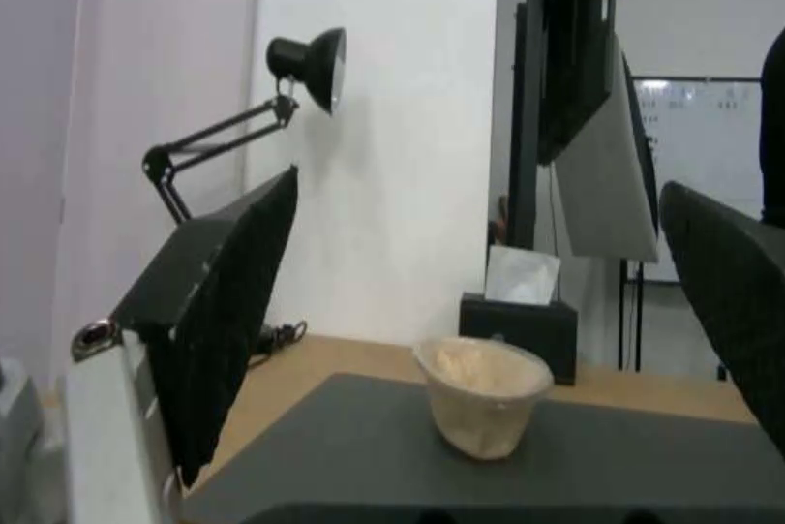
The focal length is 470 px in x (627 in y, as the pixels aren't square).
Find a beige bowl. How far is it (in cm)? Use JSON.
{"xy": [485, 403], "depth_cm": 46.2}
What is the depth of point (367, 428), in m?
0.554
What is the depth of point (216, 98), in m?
1.013
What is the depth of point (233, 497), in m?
0.399
